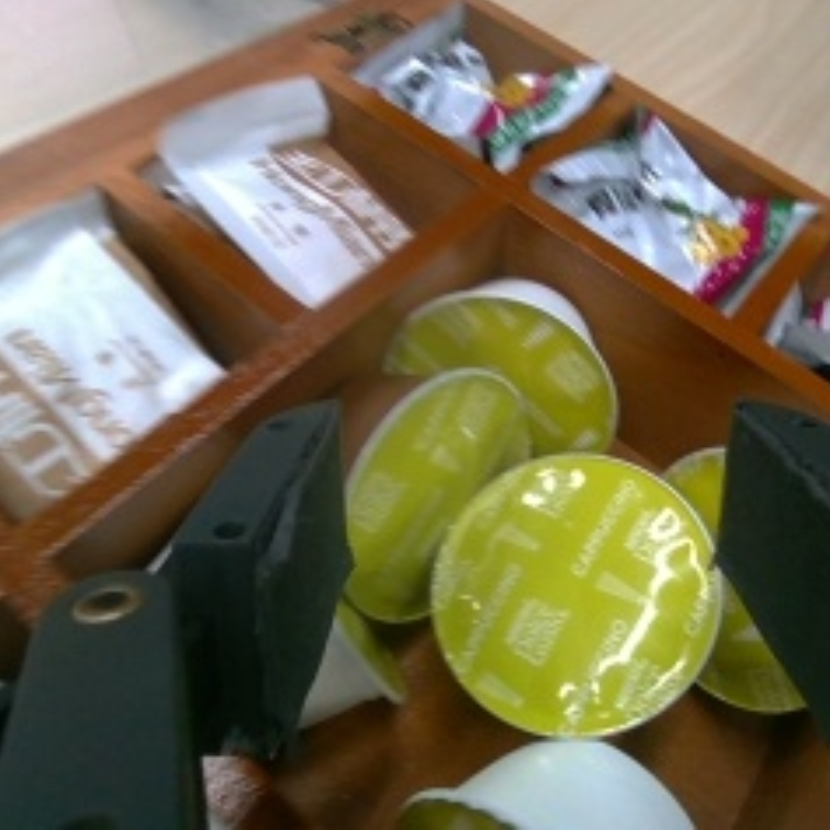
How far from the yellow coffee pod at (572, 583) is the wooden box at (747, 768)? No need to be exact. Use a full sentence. Taking depth into account, the wooden box at (747, 768) and the yellow coffee pod at (572, 583) are 6 cm apart.
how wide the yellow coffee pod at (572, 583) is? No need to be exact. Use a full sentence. The width of the yellow coffee pod at (572, 583) is 5 cm.
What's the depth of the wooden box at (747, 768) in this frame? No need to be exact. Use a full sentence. The wooden box at (747, 768) is at a depth of 16 cm.
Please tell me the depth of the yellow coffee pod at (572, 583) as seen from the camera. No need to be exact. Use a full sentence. Relative to the camera, the yellow coffee pod at (572, 583) sits at a depth of 14 cm.
